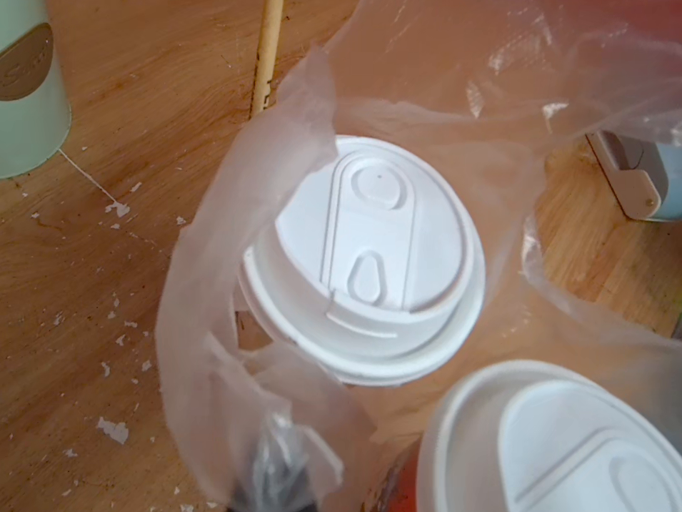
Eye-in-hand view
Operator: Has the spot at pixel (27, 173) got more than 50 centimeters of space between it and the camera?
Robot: No
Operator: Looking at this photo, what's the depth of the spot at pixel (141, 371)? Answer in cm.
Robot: ~29.2 centimeters
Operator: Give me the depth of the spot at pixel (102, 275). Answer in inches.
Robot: ~12.0 inches
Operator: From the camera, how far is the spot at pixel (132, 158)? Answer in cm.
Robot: ~34.8 centimeters
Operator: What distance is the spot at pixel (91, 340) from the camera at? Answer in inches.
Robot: ~11.4 inches
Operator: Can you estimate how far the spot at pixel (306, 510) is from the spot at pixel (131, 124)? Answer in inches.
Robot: ~13.8 inches
